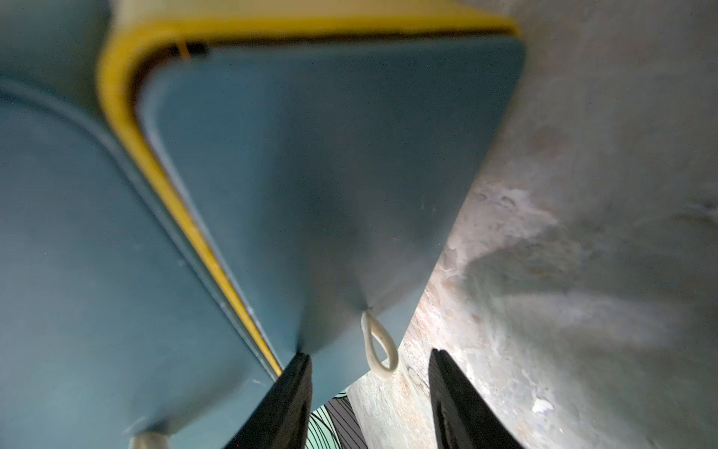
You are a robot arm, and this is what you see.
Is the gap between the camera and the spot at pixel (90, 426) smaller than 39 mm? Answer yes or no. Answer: no
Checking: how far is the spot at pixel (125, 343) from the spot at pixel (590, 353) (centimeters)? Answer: 11.8 cm
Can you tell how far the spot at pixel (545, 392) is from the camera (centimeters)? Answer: 8.1 cm
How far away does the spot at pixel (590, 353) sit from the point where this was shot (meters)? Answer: 0.066 m
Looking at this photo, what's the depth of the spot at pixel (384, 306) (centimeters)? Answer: 10.9 cm
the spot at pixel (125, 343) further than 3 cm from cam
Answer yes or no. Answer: yes
